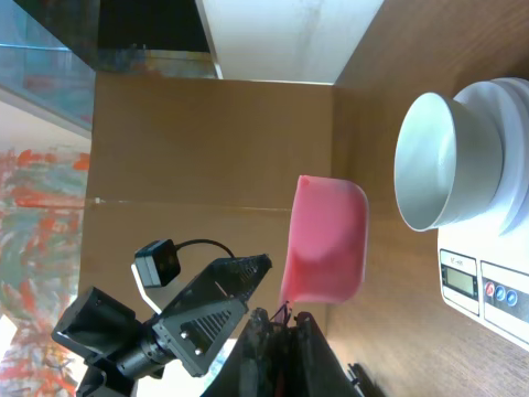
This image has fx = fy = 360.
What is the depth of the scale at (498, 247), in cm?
30.2
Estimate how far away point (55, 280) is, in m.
2.537
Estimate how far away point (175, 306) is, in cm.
36.7
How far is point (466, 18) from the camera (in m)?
0.403
